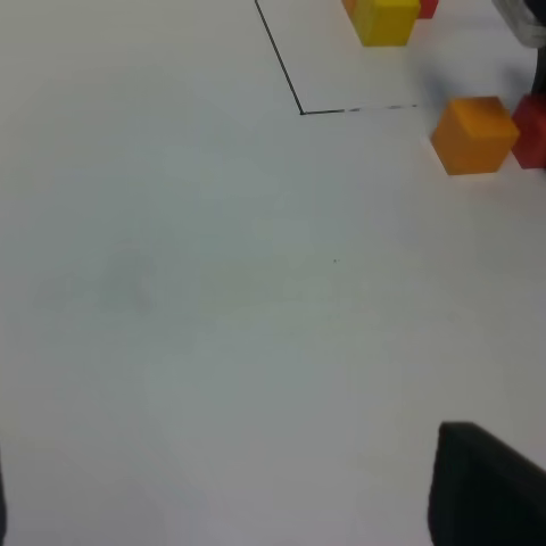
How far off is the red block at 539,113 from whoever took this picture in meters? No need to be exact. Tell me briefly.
Roughly 0.50 m.
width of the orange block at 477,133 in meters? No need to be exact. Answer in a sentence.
I'd say 0.06 m.
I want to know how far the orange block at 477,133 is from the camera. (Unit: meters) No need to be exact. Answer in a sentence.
I'd estimate 0.48 m.
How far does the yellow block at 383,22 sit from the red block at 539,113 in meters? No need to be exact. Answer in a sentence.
It's about 0.16 m.
